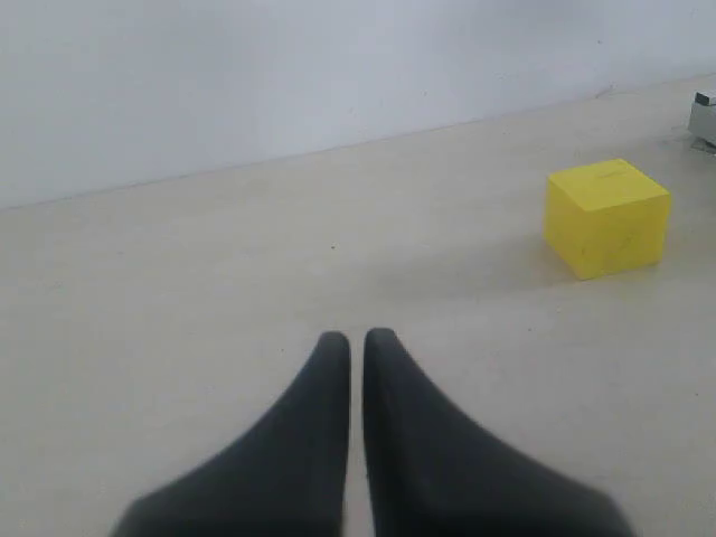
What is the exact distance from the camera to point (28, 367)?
401 millimetres

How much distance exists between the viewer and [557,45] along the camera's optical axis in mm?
634

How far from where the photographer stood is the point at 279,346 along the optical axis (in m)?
0.381

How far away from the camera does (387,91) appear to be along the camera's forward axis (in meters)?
0.642

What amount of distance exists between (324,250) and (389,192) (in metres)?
0.108

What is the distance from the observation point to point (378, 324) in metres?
0.383

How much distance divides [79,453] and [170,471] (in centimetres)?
6.3

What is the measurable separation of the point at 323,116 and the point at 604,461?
482mm

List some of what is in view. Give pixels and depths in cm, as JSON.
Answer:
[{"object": "yellow cube", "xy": [605, 216], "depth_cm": 36.6}]

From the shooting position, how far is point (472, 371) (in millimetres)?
337

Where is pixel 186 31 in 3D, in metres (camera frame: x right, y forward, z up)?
(-0.179, 0.587, 0.224)

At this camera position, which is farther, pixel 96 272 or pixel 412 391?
pixel 96 272

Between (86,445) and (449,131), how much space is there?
491 millimetres

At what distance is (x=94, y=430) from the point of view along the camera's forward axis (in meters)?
0.342

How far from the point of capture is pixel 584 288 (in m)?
0.387

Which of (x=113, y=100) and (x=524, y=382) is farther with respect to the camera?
(x=113, y=100)

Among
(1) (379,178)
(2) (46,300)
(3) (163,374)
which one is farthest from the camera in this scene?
(1) (379,178)

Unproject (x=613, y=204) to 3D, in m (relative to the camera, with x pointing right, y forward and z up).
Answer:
(0.170, 0.365, 0.026)
